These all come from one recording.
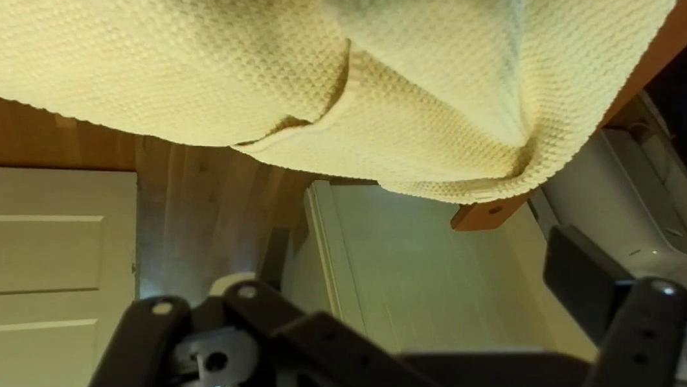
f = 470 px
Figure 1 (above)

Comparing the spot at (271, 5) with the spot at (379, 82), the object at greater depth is the spot at (379, 82).
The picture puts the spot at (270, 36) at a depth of 0.199 m.
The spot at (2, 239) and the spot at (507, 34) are 1.783 m apart.
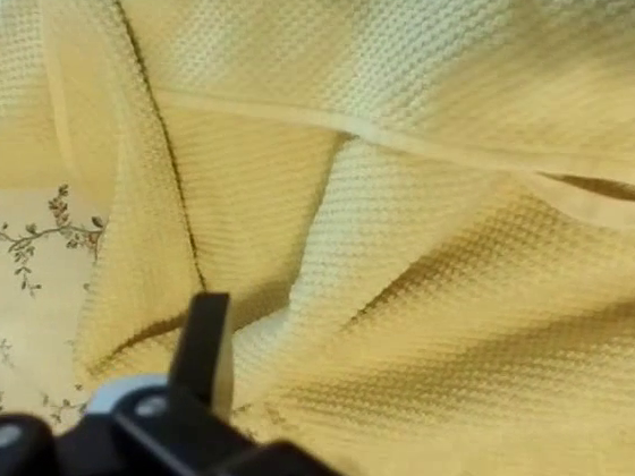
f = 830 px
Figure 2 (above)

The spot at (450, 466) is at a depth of 0.385 m.
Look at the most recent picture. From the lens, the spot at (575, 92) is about 0.315 m away.
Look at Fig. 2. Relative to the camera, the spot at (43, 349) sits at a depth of 0.619 m.
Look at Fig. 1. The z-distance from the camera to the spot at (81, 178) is 1.703 m.
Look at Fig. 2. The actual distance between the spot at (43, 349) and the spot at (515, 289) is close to 0.397 m.
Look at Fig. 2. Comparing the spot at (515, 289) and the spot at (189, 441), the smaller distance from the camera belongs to the spot at (189, 441).
